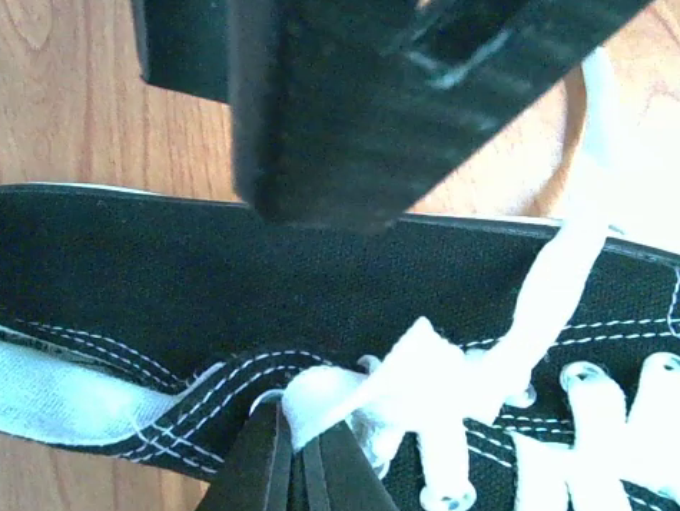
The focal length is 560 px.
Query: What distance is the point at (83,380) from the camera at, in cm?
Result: roughly 11.3cm
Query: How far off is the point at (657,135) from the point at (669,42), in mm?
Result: roughly 30mm
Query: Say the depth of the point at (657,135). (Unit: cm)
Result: roughly 16.9cm
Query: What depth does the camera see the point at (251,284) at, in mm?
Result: roughly 131mm
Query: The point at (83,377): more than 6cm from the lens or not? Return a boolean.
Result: true
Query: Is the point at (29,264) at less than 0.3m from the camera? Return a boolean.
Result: true
